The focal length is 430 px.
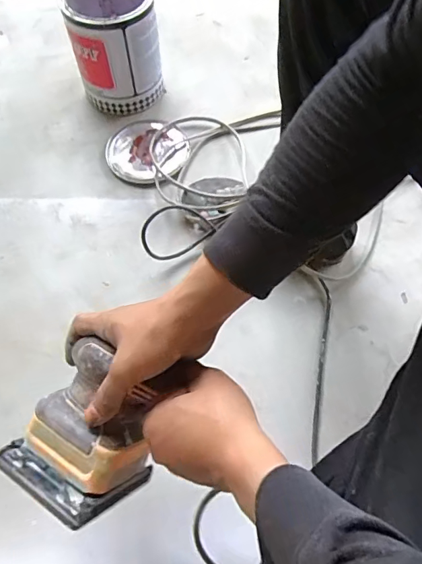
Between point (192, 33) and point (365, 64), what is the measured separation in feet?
2.587

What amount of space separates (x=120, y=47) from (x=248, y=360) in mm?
548

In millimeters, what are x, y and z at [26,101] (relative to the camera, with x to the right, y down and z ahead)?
(-365, -358, 810)

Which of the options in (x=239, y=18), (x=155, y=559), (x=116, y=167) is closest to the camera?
(x=155, y=559)

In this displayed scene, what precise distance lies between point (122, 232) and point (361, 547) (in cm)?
54.7

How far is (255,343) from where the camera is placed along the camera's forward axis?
25.24 inches

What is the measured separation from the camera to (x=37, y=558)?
0.552m

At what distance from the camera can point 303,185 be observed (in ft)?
1.034

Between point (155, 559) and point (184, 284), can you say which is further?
point (155, 559)

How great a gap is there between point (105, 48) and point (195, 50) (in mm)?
304

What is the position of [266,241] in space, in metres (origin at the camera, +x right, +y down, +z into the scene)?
(0.044, -0.033, 0.337)

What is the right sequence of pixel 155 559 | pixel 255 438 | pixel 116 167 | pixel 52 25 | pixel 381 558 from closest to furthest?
pixel 381 558 → pixel 255 438 → pixel 155 559 → pixel 116 167 → pixel 52 25

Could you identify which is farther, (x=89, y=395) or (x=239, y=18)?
(x=239, y=18)

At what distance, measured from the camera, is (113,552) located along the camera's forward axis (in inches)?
22.62

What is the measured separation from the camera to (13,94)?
816mm

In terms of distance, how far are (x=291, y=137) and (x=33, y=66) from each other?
2.465 feet

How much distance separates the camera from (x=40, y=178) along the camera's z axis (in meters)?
0.745

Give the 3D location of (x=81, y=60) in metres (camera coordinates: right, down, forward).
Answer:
(-0.228, -0.391, 0.710)

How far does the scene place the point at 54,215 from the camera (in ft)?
2.354

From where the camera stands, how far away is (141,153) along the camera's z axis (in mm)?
772

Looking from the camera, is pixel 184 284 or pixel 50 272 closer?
pixel 184 284

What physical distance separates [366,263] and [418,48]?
45.3 cm

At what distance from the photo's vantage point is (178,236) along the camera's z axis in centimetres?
70.5
